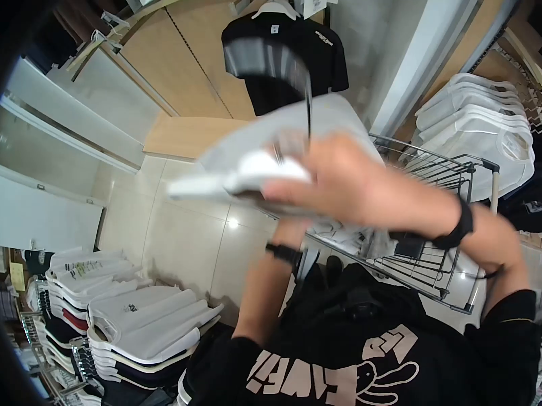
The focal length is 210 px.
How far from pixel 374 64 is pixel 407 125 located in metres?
0.451

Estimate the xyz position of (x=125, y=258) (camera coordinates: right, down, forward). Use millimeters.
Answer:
(-1148, 405, 1284)

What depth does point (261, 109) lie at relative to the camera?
3.454 ft

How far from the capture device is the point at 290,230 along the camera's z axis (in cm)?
41.3

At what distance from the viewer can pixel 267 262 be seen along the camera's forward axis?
393 mm

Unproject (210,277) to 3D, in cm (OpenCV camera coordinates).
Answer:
(-49.3, 58.4, 153.7)

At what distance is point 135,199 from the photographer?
6.184ft

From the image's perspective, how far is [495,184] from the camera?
1.258 feet

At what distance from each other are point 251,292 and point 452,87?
3.242 feet

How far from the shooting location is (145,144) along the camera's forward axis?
182.5 cm

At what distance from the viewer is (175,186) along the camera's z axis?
182.6 centimetres

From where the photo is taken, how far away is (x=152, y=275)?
1.670 metres

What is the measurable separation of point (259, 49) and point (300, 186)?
737mm

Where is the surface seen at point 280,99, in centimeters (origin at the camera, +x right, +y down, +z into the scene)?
(3.4, -49.5, 91.4)

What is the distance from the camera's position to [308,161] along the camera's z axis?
0.491ft
